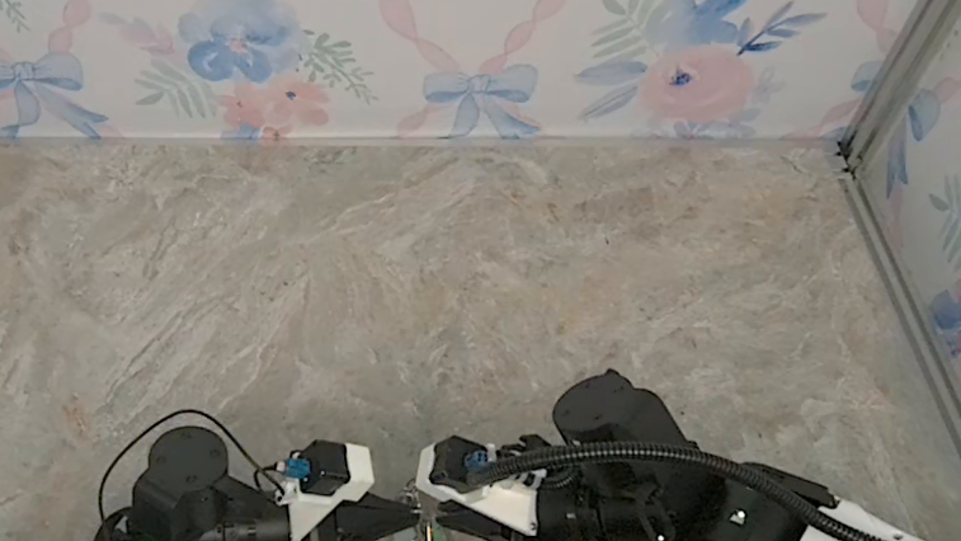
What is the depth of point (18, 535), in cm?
90.9
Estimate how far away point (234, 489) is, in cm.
67.1
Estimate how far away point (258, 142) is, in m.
1.258
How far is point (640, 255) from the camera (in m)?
1.126
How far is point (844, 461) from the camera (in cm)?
96.0
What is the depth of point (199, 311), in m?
1.075
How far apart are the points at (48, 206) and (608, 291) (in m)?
0.682
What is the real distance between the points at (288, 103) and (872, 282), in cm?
73.5
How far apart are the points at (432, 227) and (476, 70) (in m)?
0.209
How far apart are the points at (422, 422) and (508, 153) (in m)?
0.415
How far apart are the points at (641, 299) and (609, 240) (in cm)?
8.7
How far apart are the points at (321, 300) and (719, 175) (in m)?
0.541
